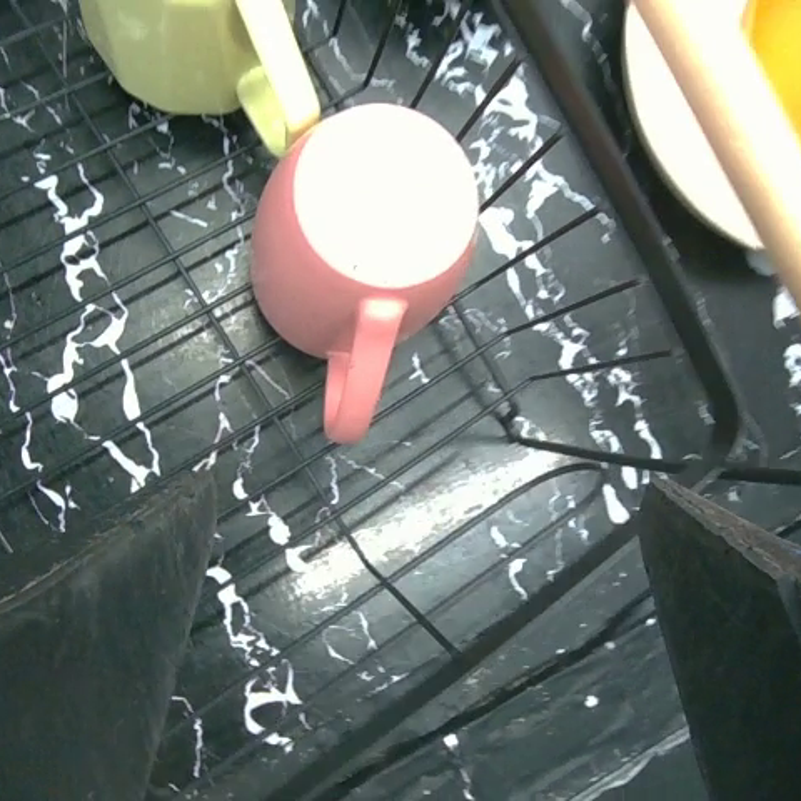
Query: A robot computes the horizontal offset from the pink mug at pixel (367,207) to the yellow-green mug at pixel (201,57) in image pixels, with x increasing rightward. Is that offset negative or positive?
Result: Negative
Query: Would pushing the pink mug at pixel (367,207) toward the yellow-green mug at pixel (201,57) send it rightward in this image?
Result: No
